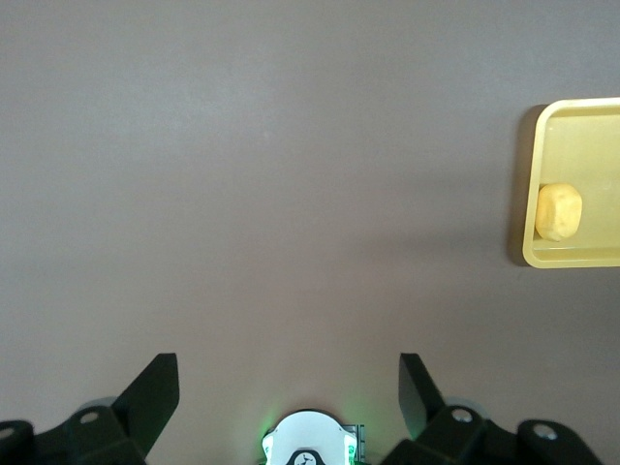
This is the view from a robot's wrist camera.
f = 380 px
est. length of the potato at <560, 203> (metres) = 0.09
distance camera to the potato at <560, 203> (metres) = 0.57
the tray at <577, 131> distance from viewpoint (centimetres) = 58
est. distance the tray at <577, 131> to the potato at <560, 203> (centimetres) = 12
